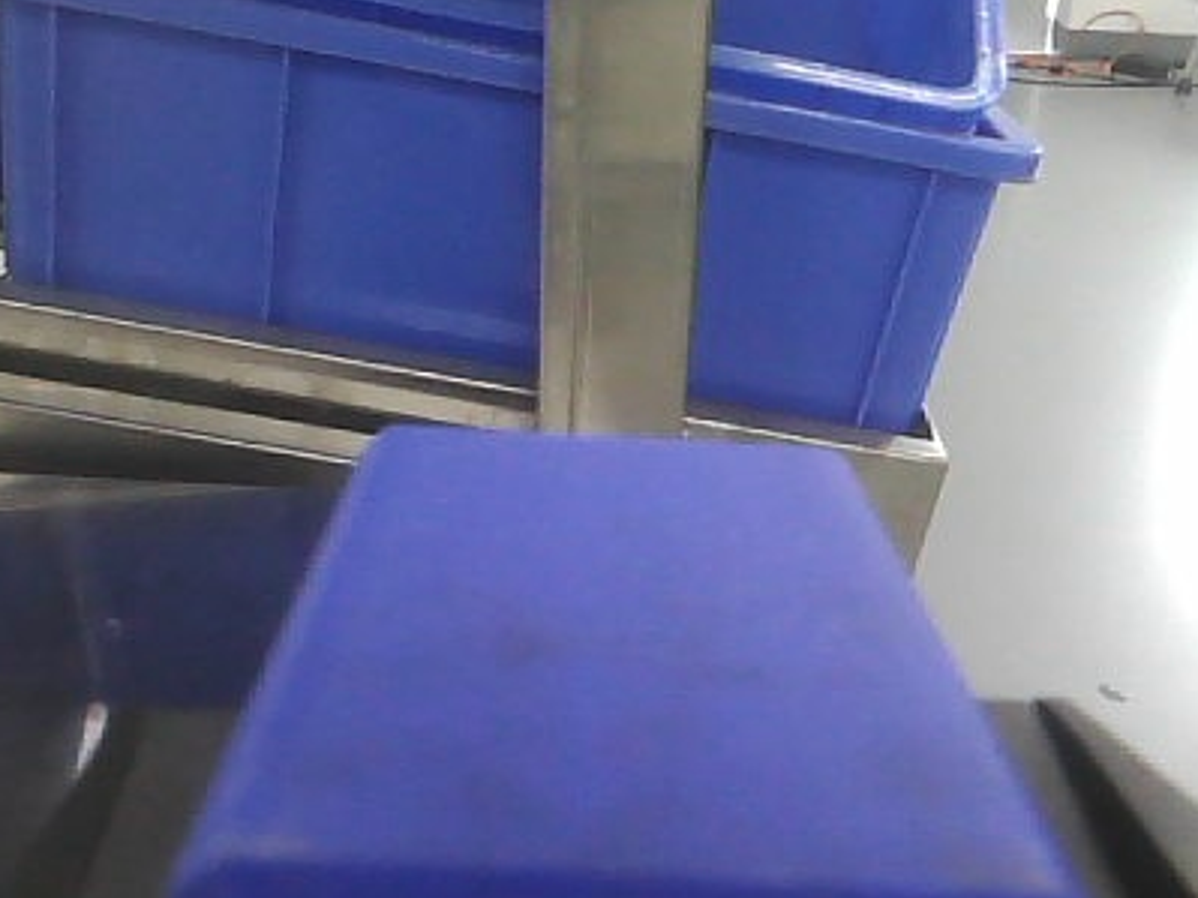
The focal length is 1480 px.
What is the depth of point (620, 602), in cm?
9.4
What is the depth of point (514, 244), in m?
0.677
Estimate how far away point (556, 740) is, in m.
0.079
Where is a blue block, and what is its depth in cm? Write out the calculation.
Pixel: (623, 842)
Endpoints: (208, 800), (1028, 800)
Size in the image = 1028 − 208 = 820 px
Real size ≈ 4.1 cm
Distance from the camera = focal length × real size ÷ size in the image = 1480 × 4.1 ÷ 820 = 7.4 cm
